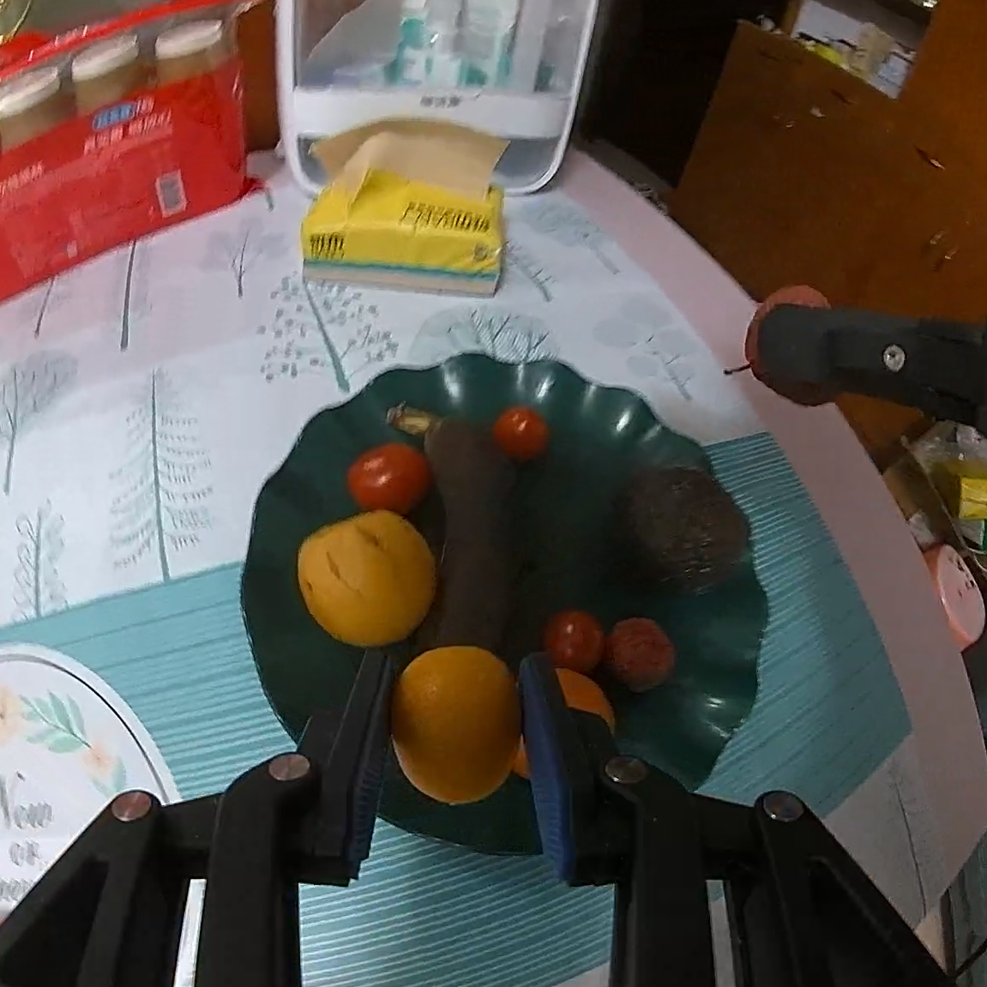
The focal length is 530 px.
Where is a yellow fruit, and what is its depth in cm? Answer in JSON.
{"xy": [364, 586], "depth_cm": 18.2}
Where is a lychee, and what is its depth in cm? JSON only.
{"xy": [639, 652], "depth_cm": 20.3}
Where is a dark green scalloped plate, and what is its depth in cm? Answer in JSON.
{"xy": [718, 711], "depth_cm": 20.0}
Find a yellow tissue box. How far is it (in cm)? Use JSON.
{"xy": [404, 235], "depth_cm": 29.7}
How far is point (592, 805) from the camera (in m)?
0.072
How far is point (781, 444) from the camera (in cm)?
30.9
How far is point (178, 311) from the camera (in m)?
0.312
